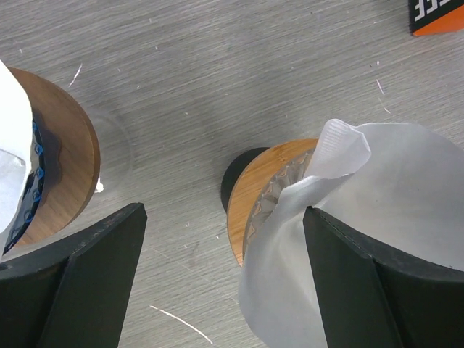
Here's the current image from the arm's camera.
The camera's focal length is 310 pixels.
Input: How far away along the pointing direction is the orange cardboard filter box at (438, 16) from the gripper fingertips? Report lengths in centimetres. Tell me briefly.
Output: 21.9 centimetres in the pointing direction.
Input: Could you tell me how far to the left or right the orange cardboard filter box at (438, 16) is from the fingers? Report lengths in centimetres. Tell me briefly.
Output: Estimate: 20.0 centimetres to the right.
